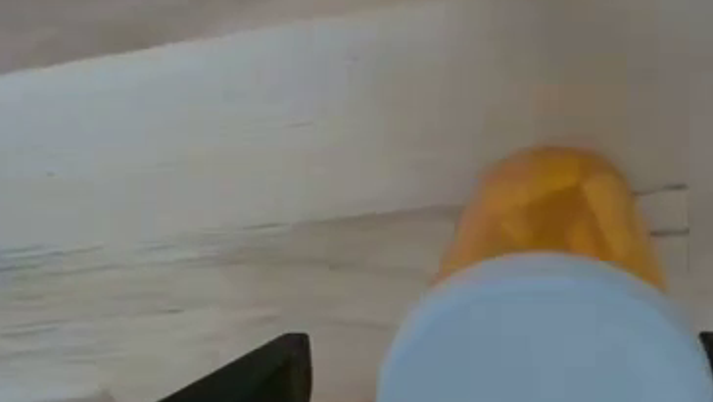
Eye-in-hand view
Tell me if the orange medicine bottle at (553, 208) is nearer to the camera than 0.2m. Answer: Yes.
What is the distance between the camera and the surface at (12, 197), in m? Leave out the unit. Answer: 0.18
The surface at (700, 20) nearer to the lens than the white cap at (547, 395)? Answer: No.
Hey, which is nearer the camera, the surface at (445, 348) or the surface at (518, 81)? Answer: surface at (445, 348)
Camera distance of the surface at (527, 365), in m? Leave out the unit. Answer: 0.07
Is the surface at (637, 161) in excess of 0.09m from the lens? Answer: Yes.
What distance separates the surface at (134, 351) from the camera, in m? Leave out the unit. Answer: 0.19
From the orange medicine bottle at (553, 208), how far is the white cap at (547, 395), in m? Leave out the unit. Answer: 0.05
